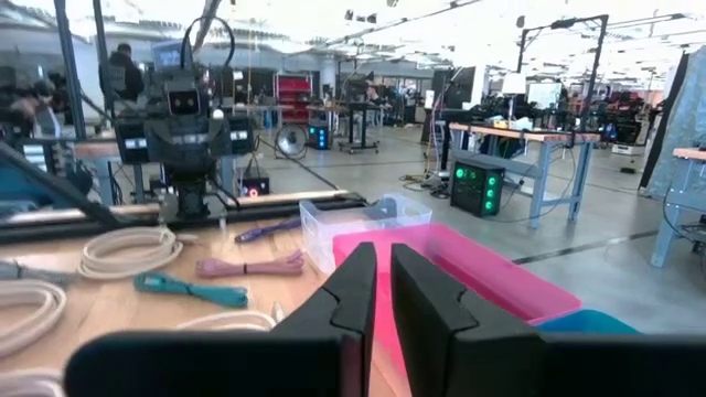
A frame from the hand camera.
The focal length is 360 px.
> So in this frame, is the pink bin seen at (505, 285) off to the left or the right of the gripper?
Right
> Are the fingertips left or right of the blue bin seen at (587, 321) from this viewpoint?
Left
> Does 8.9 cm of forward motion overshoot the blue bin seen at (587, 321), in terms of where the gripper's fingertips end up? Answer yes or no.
No
